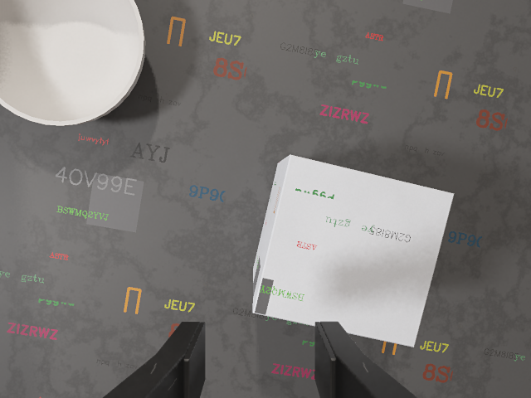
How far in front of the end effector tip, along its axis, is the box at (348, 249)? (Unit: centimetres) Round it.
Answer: 6 cm.
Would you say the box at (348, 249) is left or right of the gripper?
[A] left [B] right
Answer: [B]
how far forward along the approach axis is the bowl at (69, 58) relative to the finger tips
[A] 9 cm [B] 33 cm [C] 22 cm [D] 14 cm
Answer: [D]
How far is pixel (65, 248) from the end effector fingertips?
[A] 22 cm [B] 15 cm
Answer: [A]
